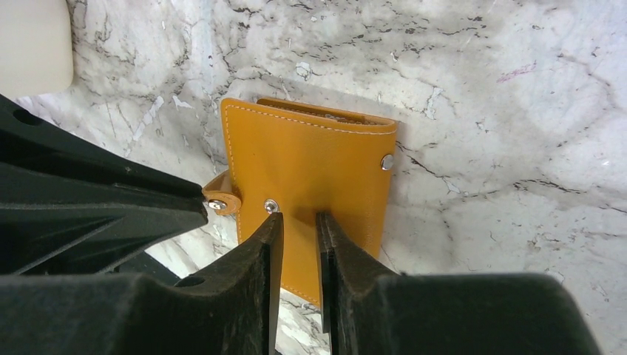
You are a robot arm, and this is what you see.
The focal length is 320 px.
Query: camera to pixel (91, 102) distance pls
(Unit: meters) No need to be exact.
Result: 0.27m
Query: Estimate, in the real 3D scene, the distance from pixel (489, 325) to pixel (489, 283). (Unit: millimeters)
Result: 4mm
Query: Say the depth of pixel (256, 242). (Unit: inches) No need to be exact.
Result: 4in
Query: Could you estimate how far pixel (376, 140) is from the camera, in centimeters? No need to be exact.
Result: 12cm
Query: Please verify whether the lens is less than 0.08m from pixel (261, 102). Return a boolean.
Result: false
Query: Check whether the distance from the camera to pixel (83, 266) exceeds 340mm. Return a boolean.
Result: false
